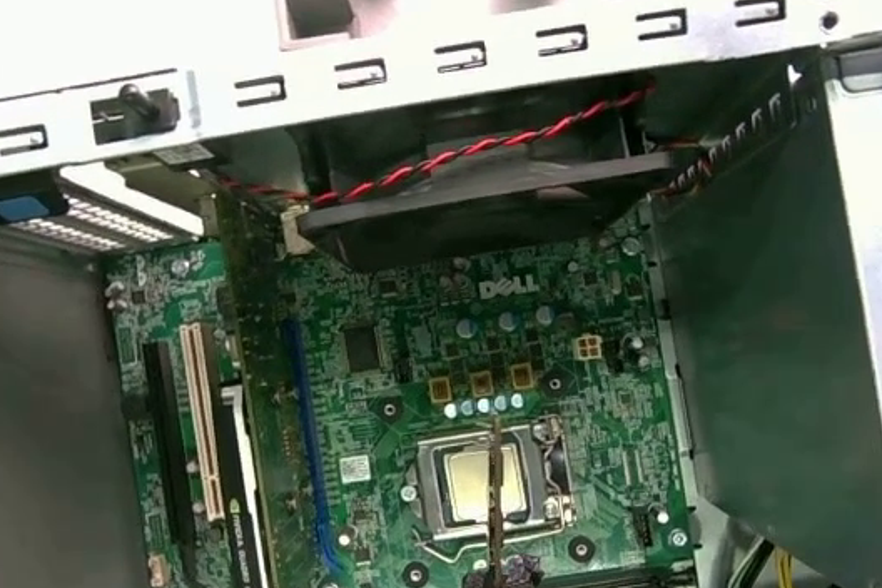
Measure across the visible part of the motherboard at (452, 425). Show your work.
Actual span ≈ 24.5 cm
Edge pixels: (135, 468), (668, 397)
Span in pixels = √((668 − 135)² + (468 − 397)²) = 538 px
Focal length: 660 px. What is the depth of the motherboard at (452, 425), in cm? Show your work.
Distance from the camera = focal length × actual span / span in pixels = 660 × 24.5 / 538 = 30.1 cm
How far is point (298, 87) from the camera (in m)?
0.143
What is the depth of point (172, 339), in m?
0.301
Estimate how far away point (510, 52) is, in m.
0.142
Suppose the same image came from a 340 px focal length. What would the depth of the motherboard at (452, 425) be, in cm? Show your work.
Distance from the camera = focal length × actual span / span in pixels = 340 × 24.5 / 538 = 15.5 cm
